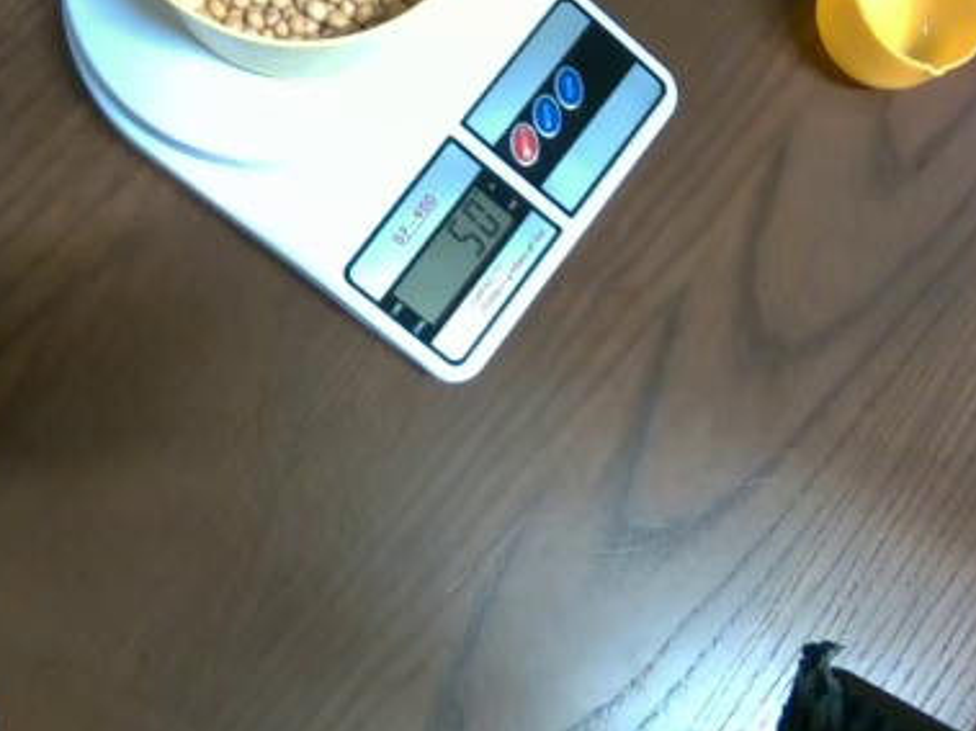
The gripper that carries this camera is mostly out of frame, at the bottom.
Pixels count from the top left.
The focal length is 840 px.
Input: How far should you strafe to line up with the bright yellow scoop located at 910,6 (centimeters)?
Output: 21.2 cm to the right
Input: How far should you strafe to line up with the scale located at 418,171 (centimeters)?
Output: 1.1 cm to the right
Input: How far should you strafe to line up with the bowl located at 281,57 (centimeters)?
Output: 3.3 cm to the left
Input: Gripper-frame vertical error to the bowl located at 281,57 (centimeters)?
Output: 5.8 cm up
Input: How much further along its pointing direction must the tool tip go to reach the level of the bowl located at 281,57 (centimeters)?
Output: 21.4 cm
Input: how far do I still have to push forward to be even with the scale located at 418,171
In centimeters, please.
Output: 24.5 cm
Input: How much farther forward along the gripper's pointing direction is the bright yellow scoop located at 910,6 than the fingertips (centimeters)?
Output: 30.7 cm
